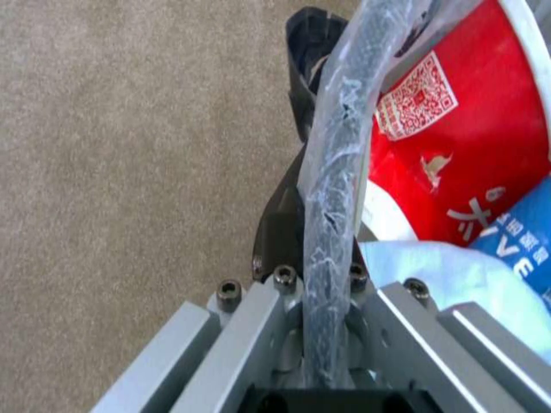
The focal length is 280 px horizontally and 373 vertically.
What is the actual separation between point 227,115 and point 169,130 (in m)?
0.095

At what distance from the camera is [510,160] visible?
14.7 cm

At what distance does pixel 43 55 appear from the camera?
1.483 ft

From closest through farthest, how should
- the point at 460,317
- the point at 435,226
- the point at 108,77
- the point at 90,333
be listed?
the point at 460,317, the point at 435,226, the point at 90,333, the point at 108,77

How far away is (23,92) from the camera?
43.0cm

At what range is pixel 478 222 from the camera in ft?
0.545

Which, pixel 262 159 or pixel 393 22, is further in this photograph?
pixel 262 159

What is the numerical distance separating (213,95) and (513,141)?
16.57 inches

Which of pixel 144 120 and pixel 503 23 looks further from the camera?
pixel 144 120

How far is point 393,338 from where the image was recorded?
3.16 inches

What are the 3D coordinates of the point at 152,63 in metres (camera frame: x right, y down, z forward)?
(-0.211, -0.186, 0.480)

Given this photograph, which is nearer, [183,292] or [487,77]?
[487,77]

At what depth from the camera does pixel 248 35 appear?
0.527 metres

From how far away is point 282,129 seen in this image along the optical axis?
481 millimetres

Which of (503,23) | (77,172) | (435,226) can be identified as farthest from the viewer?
(77,172)

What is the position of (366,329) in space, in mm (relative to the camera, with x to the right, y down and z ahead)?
(30, 30, 94)

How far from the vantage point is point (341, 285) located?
0.305 feet

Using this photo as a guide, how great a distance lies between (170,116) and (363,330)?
0.439 metres

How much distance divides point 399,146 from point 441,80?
36 millimetres

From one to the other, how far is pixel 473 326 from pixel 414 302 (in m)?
0.015

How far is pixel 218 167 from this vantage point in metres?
0.442

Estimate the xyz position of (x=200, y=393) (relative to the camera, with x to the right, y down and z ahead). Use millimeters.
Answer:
(-16, 30, 60)

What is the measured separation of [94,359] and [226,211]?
8.59 inches
